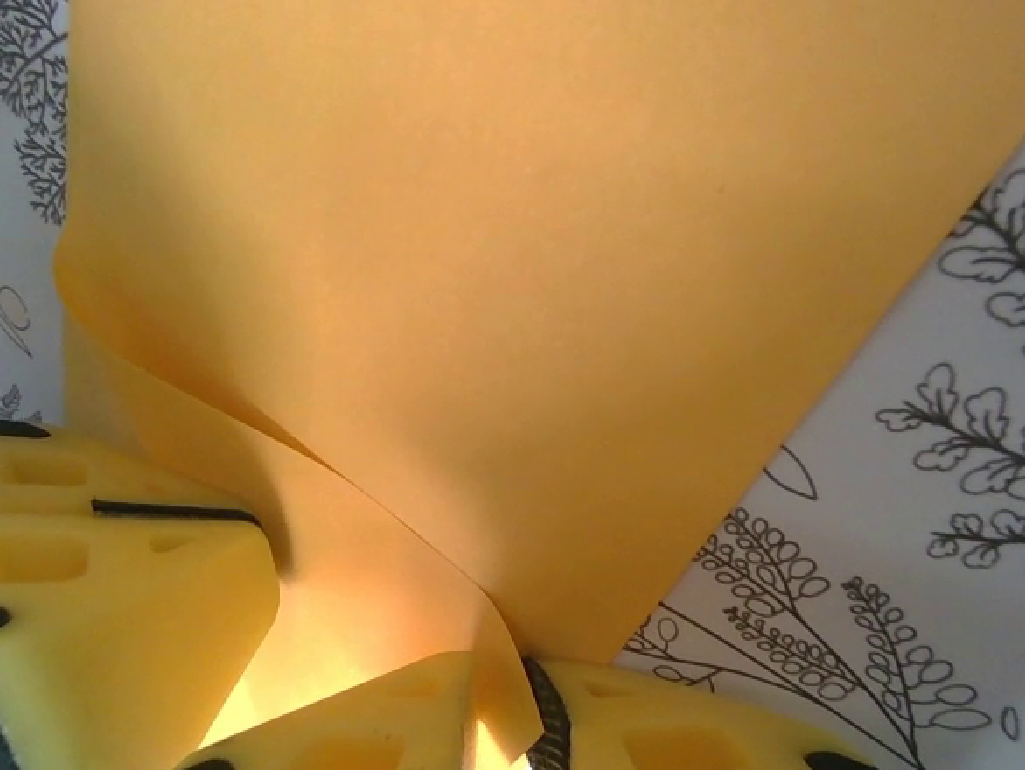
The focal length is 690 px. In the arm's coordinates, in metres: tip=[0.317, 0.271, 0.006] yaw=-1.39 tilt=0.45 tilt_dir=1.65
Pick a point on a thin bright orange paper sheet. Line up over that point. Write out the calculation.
Thin bright orange paper sheet: pixel (487, 284)
Spot straight below the gripper: (517, 679)
Error right in the picture ≈ -0.002 m
Error up in the picture ≈ 0.054 m
Picture right, in the arm's axes = (cos(yaw), sin(yaw)) = (cos(-1.39), sin(-1.39)) = (0.180, -0.984)
Picture up, in the arm's axes = (-sin(yaw), cos(yaw)) = (0.984, 0.180)
Move = error right × picture right + error up × picture up = -0.002 × (0.180, -0.984) + 0.054 × (0.984, 0.180) = (0.053, 0.012) m
Goal = tip + move = (0.317, 0.271) + (0.053, 0.012) = (0.370, 0.283) m
Length of the move = √(0.053² + 0.012²) = 0.054 m
Already lined up (within 0.02 m)? 0.054 ≥ 0.02, so no
